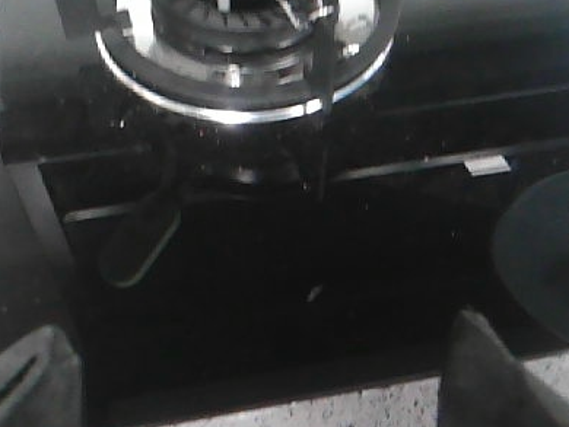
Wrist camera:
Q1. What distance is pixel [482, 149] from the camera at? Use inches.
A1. Approximately 14.7 inches.

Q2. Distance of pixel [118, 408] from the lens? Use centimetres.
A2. Close to 28.8 centimetres.

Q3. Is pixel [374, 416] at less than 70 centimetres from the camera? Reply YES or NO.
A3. YES

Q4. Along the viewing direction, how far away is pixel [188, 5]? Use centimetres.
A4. It's 38.5 centimetres away.

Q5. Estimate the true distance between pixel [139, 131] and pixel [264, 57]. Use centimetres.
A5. Roughly 7.8 centimetres.

